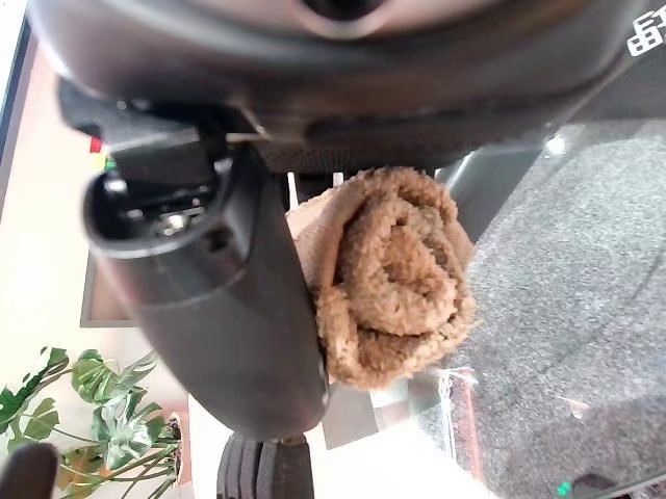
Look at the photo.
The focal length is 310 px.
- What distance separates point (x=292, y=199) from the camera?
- 108 millimetres
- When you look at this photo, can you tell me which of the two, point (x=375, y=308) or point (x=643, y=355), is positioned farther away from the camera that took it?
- Point (x=643, y=355)
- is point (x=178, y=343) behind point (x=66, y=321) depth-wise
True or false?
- False
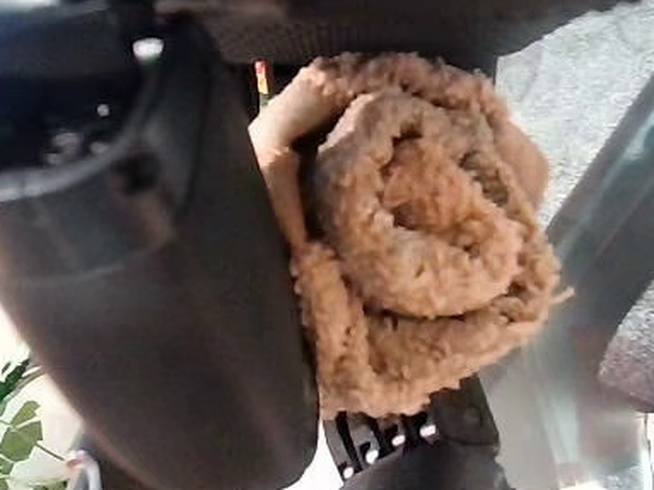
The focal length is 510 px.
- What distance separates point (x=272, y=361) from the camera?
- 83 millimetres
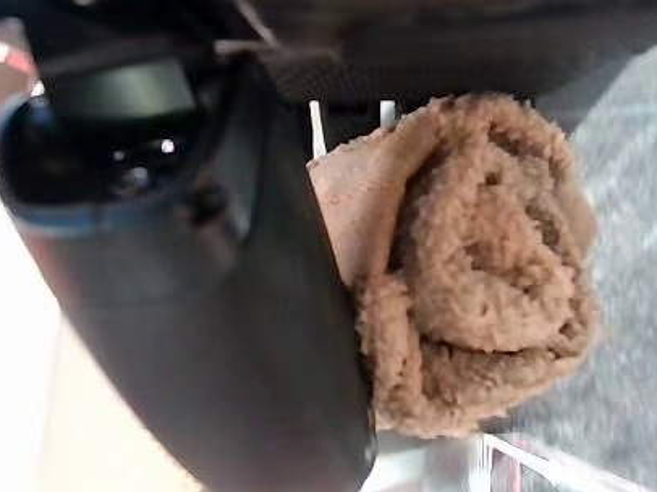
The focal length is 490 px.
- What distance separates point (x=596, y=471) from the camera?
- 426 millimetres
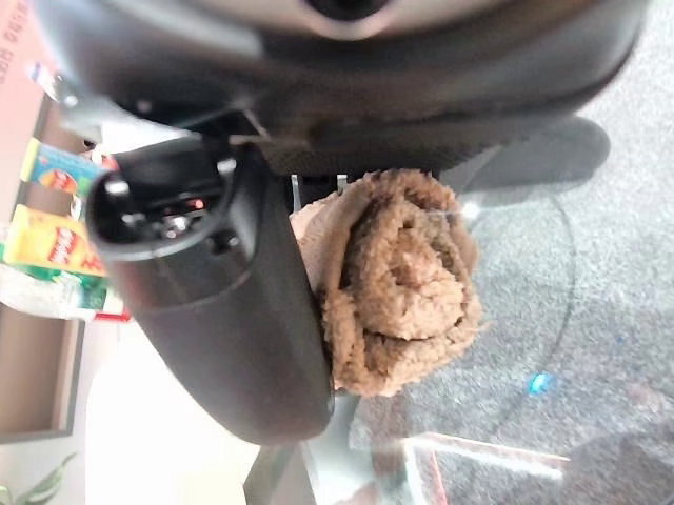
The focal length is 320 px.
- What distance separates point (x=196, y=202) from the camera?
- 62 millimetres
